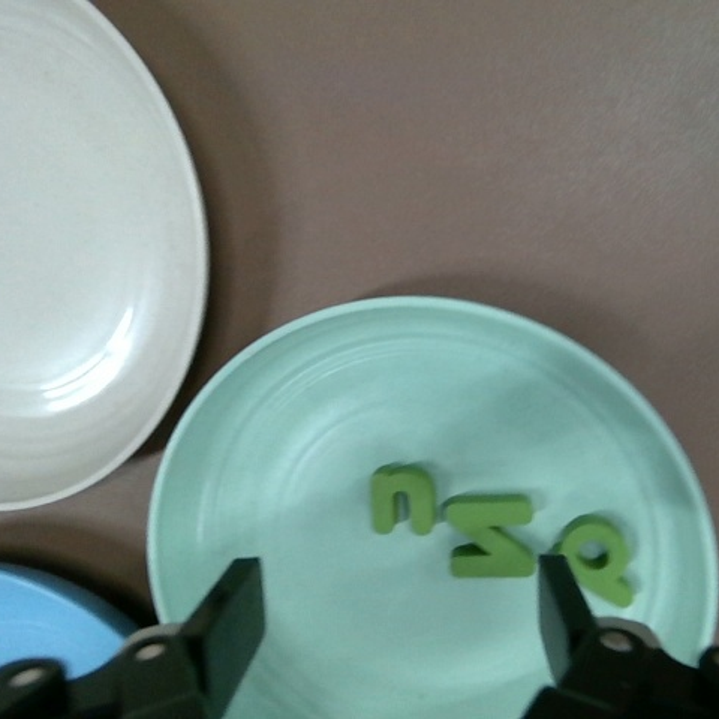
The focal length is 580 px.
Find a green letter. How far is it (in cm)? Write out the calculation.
Pixel: (498, 554)
Opposite edges: (489, 496), (489, 575)
Span in pixels = 575 - 496 = 79 px
Actual span ≈ 3.1 cm
Distance from the camera = focal length · actual span / span in pixels = 580 · 3.1 / 79 = 22.8 cm
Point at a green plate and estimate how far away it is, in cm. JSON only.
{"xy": [460, 390], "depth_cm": 21.0}
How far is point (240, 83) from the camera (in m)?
0.21
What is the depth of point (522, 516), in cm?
21.1
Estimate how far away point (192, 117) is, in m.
0.21
